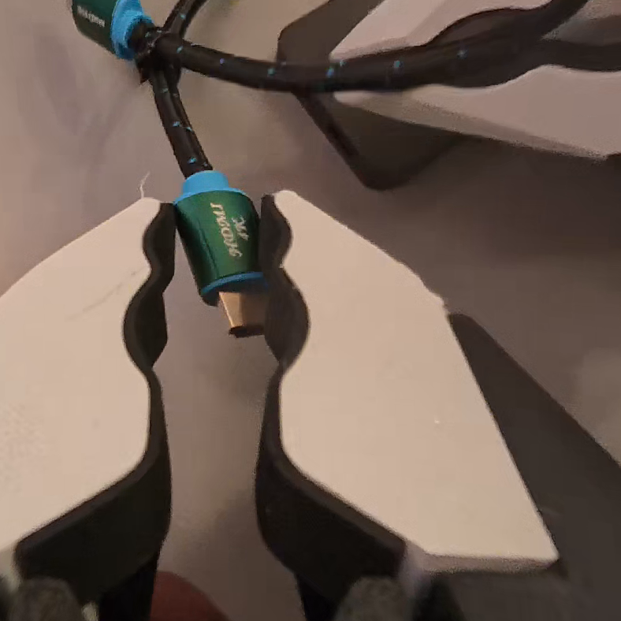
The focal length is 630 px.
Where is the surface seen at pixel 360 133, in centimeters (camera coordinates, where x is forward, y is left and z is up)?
(19.2, -1.4, 5.4)

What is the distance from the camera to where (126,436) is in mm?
74

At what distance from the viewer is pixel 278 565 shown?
179 millimetres

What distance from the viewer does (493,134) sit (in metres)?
0.156

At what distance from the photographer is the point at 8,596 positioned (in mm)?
61

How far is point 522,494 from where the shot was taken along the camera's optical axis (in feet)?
0.244

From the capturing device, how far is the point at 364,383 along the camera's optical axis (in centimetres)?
8.5

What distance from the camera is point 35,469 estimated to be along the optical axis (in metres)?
0.069

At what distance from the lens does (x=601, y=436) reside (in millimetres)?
196

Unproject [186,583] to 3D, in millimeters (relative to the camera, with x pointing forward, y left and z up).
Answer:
(175, 35, -73)

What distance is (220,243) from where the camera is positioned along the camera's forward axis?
0.133m

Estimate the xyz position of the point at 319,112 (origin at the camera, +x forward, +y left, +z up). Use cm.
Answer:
(19.7, -0.2, 6.3)
